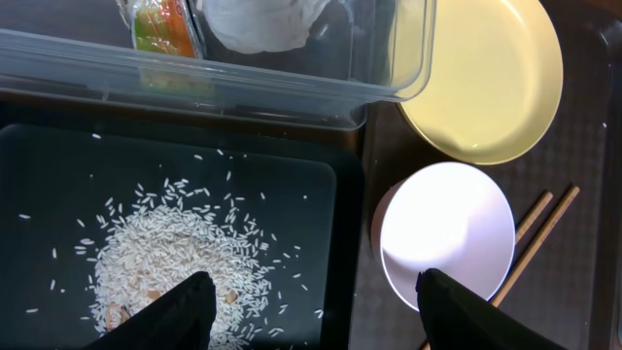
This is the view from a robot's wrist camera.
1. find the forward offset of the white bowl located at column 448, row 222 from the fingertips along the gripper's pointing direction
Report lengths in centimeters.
17.0 cm
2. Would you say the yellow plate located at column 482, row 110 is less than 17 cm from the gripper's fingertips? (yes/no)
No
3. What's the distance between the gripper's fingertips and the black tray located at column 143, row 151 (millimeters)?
196 mm
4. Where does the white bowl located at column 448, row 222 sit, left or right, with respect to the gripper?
Right
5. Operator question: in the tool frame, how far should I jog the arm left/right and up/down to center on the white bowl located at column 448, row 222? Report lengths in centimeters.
Right by 12.4 cm, then down by 9.3 cm
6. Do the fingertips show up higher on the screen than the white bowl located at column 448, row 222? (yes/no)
No
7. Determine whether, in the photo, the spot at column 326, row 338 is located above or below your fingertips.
Below
